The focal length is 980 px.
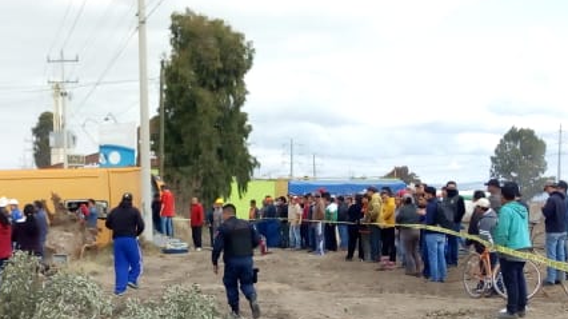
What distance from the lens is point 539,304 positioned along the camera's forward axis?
47.3 feet

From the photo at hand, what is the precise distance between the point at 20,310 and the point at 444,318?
5594 mm

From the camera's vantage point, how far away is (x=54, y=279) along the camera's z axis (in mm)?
11974

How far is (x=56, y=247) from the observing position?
81.1 ft

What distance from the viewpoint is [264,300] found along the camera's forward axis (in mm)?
15195

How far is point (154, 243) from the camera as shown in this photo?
28.3m

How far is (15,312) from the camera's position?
1224cm

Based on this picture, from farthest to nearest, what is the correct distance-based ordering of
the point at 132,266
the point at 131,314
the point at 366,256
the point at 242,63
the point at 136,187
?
1. the point at 242,63
2. the point at 136,187
3. the point at 366,256
4. the point at 132,266
5. the point at 131,314

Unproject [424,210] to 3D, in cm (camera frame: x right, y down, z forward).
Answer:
(279, 103, 2009)

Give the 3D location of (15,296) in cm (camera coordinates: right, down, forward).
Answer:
(-348, 178, 1235)

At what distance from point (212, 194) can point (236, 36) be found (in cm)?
691

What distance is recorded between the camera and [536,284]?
630 inches

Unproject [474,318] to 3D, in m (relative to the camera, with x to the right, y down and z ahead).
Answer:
(2.46, 2.08, 13.05)

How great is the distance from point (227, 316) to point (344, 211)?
528 inches

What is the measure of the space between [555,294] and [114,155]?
128ft

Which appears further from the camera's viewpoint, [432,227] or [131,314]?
[432,227]

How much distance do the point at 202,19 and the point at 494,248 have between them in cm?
3099

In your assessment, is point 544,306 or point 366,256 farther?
point 366,256

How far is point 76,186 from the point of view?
31666mm

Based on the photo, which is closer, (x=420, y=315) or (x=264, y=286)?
(x=420, y=315)

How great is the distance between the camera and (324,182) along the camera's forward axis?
2443 inches

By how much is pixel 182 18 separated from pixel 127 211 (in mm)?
28332

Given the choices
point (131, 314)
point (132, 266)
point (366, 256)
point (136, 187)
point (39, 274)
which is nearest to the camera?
point (131, 314)
